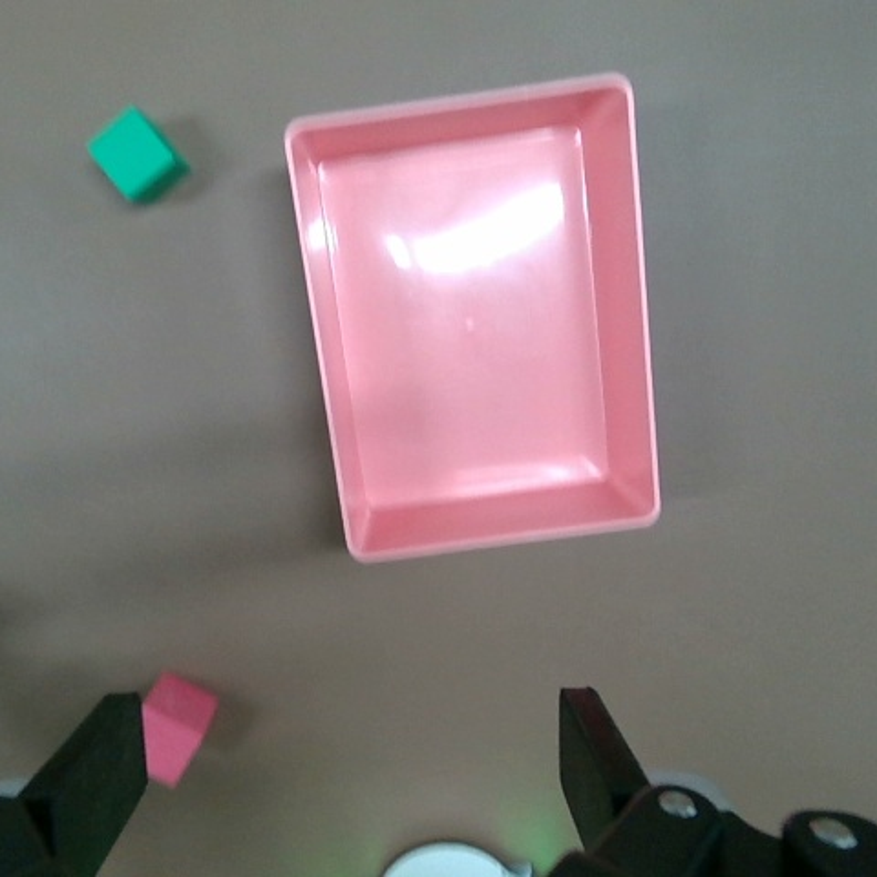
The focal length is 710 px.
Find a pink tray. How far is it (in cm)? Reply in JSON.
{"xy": [470, 223], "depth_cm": 58.9}
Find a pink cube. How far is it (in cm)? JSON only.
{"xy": [178, 707], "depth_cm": 63.8}
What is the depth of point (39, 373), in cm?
61.5
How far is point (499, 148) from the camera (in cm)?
57.5
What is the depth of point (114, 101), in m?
0.571
